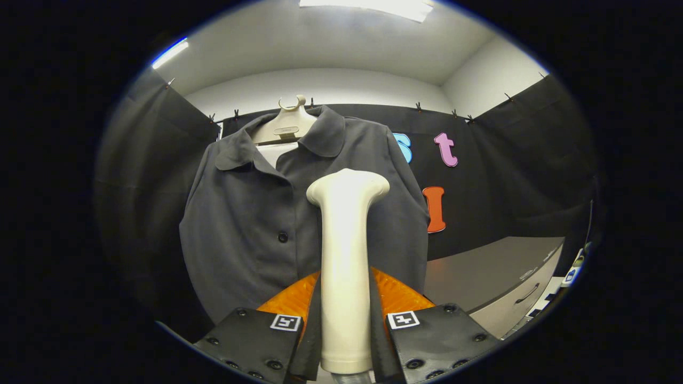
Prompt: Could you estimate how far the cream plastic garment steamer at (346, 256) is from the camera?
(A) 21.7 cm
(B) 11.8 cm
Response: B

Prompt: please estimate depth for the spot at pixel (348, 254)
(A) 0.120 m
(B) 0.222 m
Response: A

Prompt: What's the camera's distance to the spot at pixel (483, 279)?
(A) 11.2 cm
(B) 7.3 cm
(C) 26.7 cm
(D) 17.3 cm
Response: C

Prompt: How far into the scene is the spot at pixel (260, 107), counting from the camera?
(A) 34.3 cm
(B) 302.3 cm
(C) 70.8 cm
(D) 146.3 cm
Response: D

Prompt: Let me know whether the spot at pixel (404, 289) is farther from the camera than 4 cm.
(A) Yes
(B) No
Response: A

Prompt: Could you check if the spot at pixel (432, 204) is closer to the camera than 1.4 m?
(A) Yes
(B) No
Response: A

